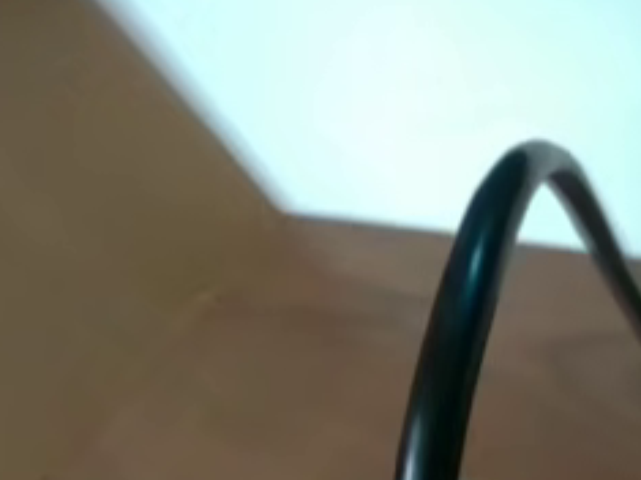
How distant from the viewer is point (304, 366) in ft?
2.785

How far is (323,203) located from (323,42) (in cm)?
28.8

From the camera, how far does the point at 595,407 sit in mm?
592

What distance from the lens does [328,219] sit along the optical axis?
1.035 m

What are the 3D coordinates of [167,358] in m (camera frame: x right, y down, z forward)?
(-0.173, 0.137, 1.035)

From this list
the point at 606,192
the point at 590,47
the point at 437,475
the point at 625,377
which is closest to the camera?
the point at 437,475

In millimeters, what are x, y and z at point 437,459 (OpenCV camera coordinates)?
(11, 20, 79)

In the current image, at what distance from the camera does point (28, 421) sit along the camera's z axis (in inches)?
38.35

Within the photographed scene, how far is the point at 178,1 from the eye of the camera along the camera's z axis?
2.845 feet

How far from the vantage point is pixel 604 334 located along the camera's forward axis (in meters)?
0.636

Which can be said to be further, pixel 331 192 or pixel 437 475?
pixel 331 192

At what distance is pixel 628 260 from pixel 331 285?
0.342 meters

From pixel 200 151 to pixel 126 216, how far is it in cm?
11.7

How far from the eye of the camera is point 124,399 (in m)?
1.024

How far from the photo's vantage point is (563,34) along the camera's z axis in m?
0.544

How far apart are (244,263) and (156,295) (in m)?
0.114

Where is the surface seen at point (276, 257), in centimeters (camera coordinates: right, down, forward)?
(-4.8, 2.1, 104.4)

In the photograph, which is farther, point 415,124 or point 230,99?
point 230,99

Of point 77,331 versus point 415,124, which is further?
point 77,331

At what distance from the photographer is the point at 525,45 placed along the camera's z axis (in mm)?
575

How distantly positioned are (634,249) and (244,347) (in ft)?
1.432

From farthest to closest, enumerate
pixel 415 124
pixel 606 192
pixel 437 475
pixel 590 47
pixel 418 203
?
pixel 418 203 > pixel 415 124 > pixel 606 192 > pixel 590 47 > pixel 437 475

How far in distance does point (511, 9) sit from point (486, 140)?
0.149m
